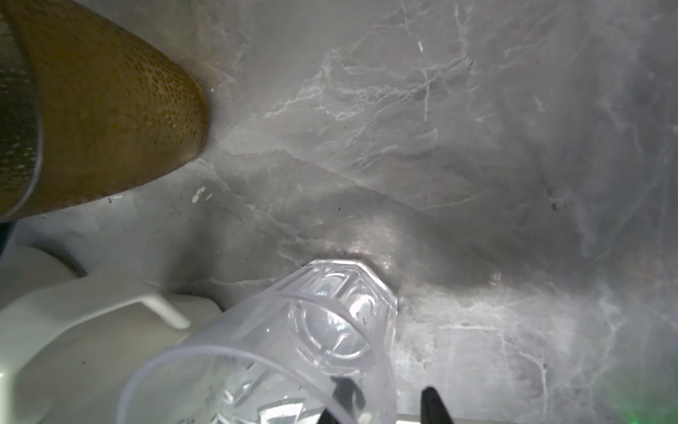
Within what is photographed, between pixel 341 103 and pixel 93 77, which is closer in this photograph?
pixel 93 77

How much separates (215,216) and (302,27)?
102mm

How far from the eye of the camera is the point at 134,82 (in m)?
0.126

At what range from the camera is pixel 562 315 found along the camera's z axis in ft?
0.433

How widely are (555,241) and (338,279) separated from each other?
10.5 cm

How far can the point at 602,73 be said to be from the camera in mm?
112

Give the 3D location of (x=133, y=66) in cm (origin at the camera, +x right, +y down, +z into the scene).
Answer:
(-7.4, -5.0, 12.9)

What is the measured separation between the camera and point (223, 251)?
7.29 inches

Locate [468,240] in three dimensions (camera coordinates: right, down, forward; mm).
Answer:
(62, 13, 140)

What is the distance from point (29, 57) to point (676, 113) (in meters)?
0.211

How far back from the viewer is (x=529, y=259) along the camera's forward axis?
0.133 metres

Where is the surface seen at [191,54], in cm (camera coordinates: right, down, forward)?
(-7.1, -7.2, 16.8)

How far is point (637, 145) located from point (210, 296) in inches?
8.86

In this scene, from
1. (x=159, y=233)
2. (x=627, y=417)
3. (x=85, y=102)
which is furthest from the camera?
(x=159, y=233)

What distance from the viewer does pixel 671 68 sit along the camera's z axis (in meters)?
0.104

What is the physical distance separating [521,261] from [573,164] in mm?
45

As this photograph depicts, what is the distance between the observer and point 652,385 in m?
0.124

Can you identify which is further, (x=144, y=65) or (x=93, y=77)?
(x=144, y=65)

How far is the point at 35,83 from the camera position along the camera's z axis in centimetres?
9.4

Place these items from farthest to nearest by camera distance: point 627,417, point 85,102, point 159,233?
point 159,233 > point 627,417 > point 85,102

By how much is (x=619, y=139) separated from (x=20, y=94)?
0.196m

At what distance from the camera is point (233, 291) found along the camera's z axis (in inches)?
7.41

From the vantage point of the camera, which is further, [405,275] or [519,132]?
[405,275]
